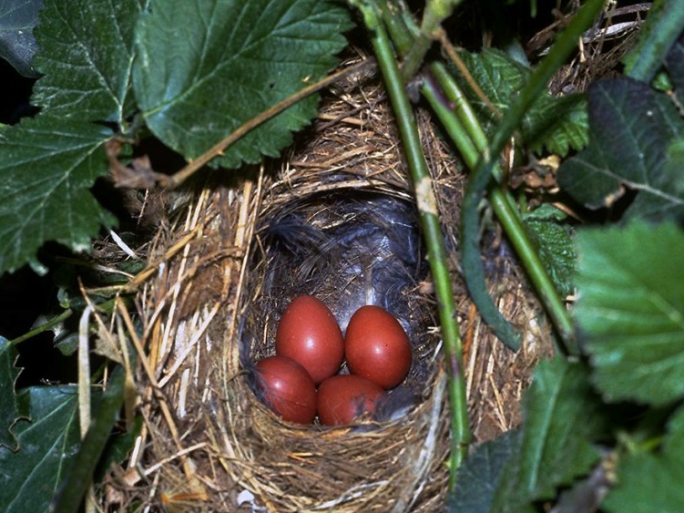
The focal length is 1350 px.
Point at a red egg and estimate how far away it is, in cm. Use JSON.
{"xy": [311, 337], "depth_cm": 31.2}
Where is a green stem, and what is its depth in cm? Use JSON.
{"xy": [426, 226], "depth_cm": 23.9}
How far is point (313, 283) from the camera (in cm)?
33.5
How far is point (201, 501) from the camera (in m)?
0.25
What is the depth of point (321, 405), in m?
0.30
